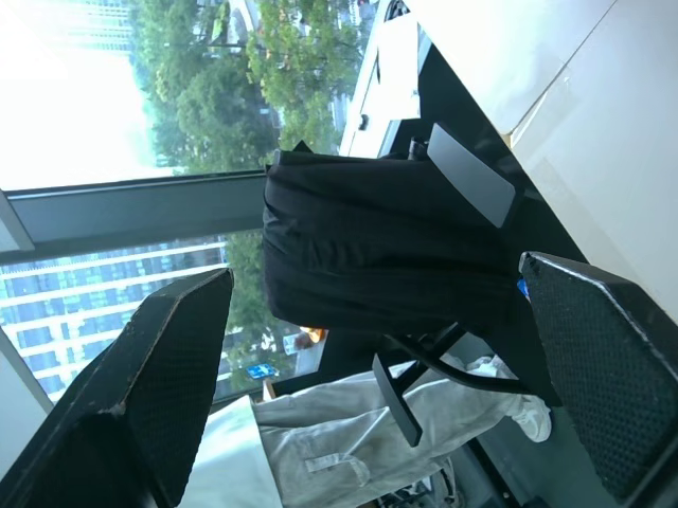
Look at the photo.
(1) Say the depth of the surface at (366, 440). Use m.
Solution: Approximately 1.023 m.
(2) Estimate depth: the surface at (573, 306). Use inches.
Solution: Approximately 3.2 in.
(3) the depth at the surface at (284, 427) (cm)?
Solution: Approximately 107.0 cm.
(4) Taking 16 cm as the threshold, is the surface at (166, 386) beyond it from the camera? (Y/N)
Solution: N.
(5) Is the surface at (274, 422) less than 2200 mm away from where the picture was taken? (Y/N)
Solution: Y.
